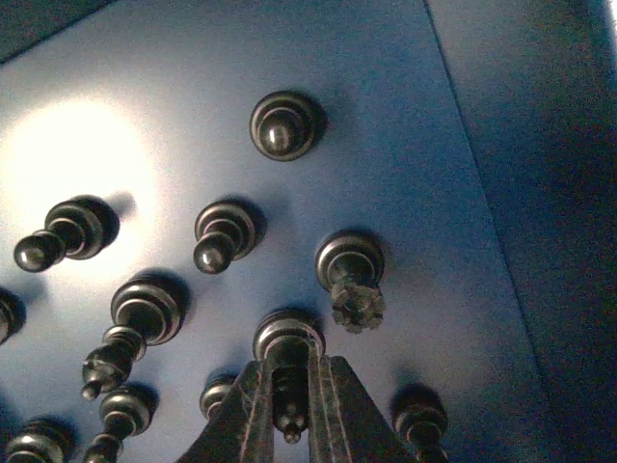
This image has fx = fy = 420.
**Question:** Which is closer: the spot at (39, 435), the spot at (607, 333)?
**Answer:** The spot at (607, 333)

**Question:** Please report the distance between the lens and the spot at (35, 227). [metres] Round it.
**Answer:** 0.11m

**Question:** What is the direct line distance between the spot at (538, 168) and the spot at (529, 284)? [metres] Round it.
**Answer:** 0.04m

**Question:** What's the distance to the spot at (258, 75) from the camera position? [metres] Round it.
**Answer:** 0.10m

